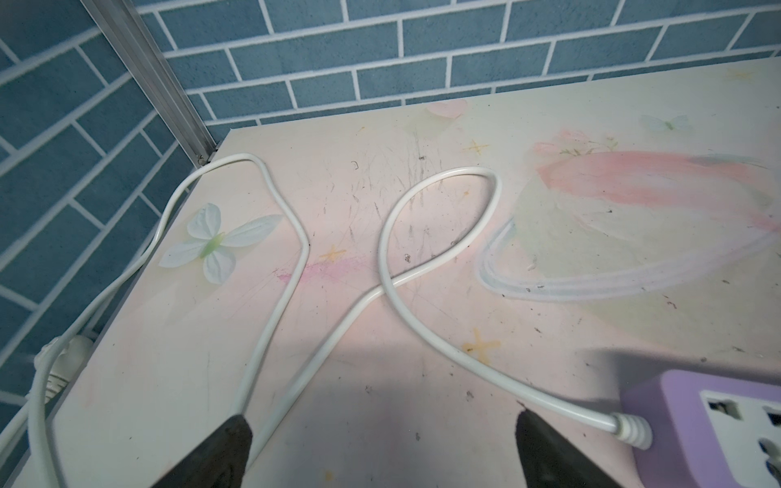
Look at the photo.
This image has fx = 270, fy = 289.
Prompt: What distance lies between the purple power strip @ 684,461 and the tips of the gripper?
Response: 5.0 inches

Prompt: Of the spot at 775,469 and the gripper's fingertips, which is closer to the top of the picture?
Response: the gripper's fingertips

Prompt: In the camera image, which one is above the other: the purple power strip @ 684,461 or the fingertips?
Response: the fingertips

